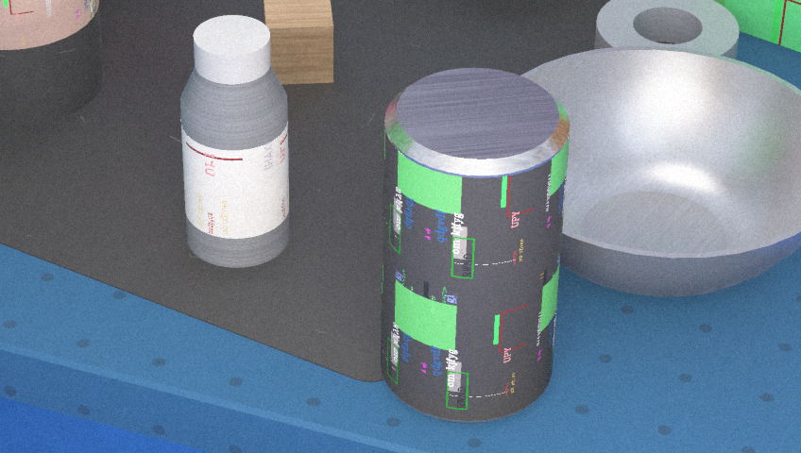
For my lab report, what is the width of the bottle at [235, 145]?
Roughly 4.2 cm
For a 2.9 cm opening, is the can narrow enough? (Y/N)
N
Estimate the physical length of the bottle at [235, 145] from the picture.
Roughly 10.4 cm
